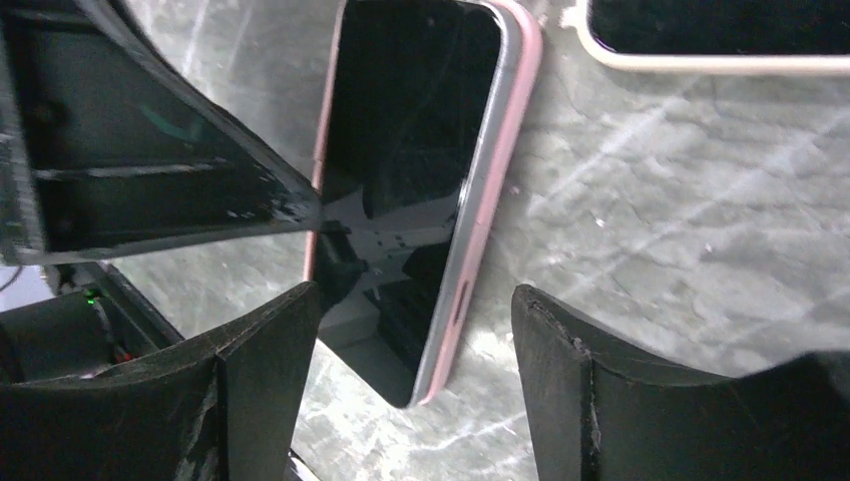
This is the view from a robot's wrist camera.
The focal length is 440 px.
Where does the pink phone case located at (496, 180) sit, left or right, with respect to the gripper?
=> To line up with the pink phone case located at (496, 180), the gripper must shift right.
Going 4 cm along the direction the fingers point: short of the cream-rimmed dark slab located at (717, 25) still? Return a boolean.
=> false
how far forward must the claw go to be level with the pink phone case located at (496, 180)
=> In the pointing direction, the distance still to close between the jaws and the pink phone case located at (496, 180) is 2.1 cm.
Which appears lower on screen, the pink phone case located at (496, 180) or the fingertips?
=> In the camera image, the fingertips appear lower than the pink phone case located at (496, 180).
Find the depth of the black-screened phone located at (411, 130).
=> The black-screened phone located at (411, 130) is at a depth of 14.1 cm.
